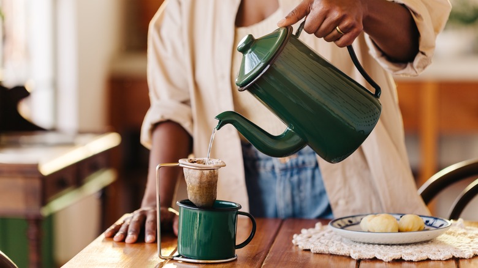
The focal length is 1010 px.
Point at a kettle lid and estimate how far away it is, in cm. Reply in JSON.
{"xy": [258, 54], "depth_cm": 148.9}
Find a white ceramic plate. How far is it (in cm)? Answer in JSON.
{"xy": [388, 238], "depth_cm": 162.4}
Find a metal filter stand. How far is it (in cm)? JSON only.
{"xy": [159, 223], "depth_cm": 158.4}
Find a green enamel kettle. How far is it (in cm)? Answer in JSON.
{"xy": [303, 98], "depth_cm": 151.5}
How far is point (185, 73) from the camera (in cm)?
205.7
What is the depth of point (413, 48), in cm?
178.1
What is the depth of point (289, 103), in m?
1.517
